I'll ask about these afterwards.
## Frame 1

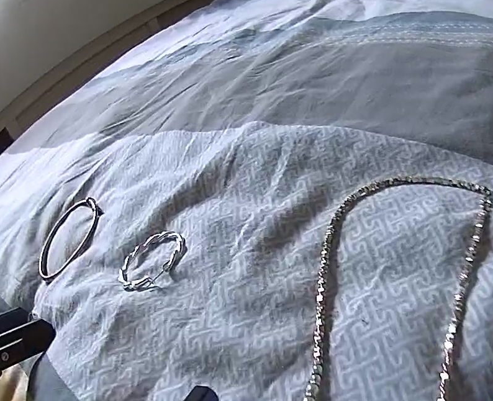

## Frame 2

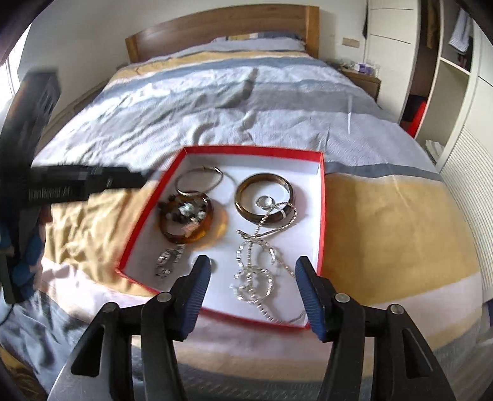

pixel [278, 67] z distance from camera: 73 centimetres
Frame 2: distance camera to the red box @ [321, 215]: 19 centimetres
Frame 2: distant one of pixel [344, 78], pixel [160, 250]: pixel [344, 78]
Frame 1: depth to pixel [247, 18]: 66 centimetres
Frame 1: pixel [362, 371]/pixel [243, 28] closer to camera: pixel [362, 371]
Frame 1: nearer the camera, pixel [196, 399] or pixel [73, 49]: pixel [196, 399]
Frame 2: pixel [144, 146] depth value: 36 centimetres
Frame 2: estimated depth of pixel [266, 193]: 25 centimetres
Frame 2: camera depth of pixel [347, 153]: 27 centimetres
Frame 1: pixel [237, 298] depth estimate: 15 centimetres
